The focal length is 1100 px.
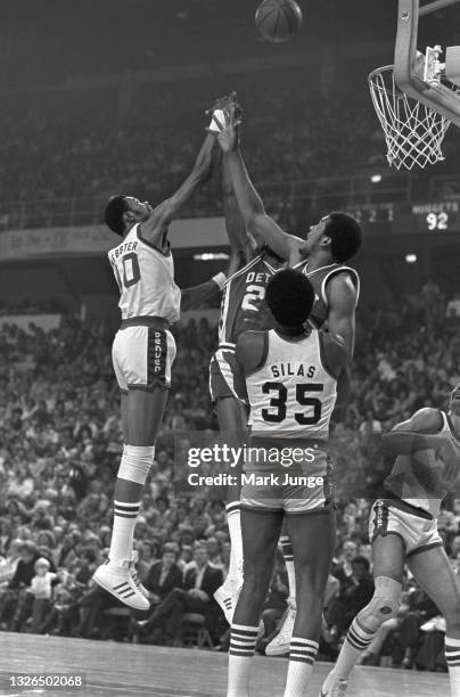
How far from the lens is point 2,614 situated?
48.6 ft

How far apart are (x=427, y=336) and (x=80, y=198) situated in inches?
377

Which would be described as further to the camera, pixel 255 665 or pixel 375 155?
pixel 375 155

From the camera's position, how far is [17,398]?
931 inches

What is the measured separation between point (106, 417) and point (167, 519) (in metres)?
6.28

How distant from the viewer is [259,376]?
5602 mm

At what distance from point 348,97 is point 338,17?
1.99 metres

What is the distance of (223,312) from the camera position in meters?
7.34

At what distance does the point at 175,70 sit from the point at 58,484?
16.9 m

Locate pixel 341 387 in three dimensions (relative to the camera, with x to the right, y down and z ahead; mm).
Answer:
(577, 204, 5734)

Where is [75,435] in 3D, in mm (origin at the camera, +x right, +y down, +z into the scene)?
(-2858, 1613, 20453)

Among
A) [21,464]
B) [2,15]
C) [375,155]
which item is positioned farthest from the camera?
[2,15]

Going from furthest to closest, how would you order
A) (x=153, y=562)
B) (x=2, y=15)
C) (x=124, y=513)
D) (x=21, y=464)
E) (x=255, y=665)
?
(x=2, y=15) > (x=21, y=464) > (x=153, y=562) > (x=255, y=665) > (x=124, y=513)

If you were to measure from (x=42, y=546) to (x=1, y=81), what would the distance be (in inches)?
809

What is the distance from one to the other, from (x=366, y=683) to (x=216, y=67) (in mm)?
24431

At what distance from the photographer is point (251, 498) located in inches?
221

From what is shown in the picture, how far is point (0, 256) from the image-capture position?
27.0 metres

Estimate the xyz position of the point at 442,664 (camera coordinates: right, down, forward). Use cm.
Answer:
(219, 326, 1138)

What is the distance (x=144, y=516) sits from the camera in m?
15.9

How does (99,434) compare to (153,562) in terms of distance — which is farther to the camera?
(99,434)

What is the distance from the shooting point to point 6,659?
355 inches

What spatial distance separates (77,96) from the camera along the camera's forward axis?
32.2m
